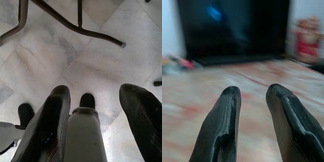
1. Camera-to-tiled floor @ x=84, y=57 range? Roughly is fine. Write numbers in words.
six hundred thirty-eight millimetres
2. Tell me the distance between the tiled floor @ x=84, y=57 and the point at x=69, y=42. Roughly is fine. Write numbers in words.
one hundred seven millimetres
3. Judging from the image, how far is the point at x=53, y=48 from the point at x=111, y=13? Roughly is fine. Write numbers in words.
three hundred twenty-seven millimetres
